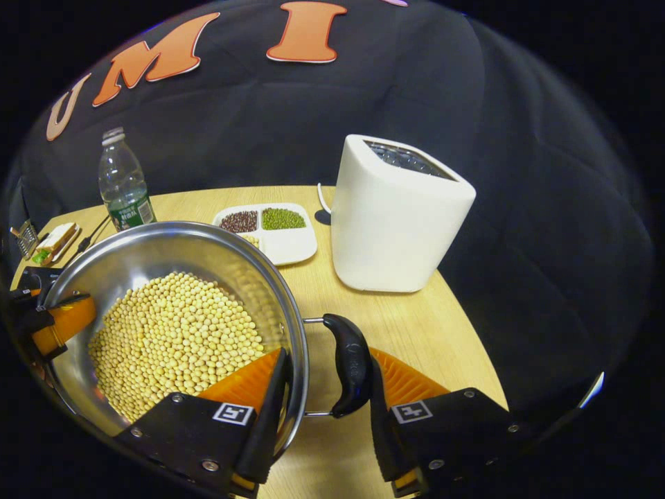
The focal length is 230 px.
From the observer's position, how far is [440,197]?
0.532 feet

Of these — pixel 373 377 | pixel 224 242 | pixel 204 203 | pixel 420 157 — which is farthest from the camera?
pixel 204 203

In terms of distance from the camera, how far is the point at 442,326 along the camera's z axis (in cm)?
21.2

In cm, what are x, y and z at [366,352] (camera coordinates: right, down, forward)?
(2.0, 6.8, 11.5)

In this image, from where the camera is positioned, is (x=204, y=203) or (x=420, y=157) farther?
(x=204, y=203)

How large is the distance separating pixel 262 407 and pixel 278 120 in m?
0.531

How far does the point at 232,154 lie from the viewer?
0.431m

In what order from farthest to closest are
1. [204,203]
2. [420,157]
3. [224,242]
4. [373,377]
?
1. [204,203]
2. [420,157]
3. [224,242]
4. [373,377]

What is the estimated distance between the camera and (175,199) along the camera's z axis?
0.375 m

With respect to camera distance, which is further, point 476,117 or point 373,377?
point 476,117

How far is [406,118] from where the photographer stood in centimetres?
42.9

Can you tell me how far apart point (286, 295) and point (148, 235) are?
170 mm

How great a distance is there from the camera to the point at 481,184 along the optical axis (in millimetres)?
453

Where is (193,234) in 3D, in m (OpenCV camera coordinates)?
(-0.128, -0.017, 0.175)

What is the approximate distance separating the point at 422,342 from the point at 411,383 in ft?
0.421

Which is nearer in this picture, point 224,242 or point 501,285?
point 224,242

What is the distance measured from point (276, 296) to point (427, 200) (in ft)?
0.465

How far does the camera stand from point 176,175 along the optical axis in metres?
0.421

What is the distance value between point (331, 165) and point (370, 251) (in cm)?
38.3

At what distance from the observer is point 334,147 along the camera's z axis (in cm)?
47.3

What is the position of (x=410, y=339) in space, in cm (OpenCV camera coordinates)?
(8.0, 10.2, 19.7)

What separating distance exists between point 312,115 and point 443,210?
40.9 centimetres

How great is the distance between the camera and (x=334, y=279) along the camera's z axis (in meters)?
0.253
